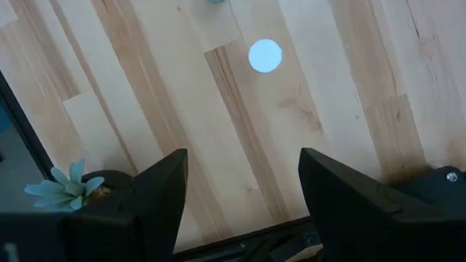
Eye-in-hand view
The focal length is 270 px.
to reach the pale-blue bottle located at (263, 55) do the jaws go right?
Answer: yes
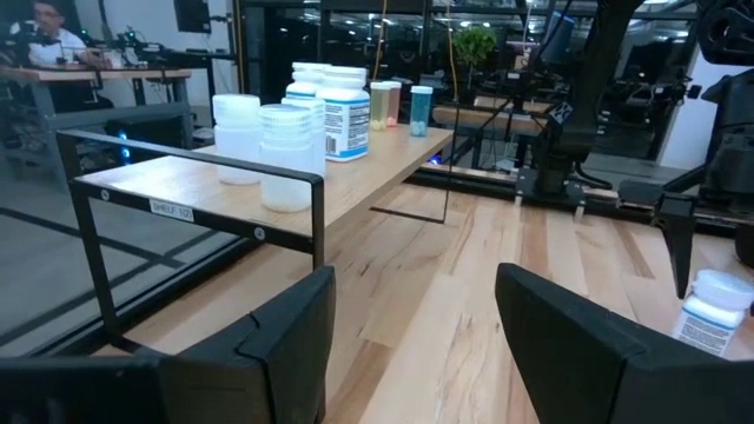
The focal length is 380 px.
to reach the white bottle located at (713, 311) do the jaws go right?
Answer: yes
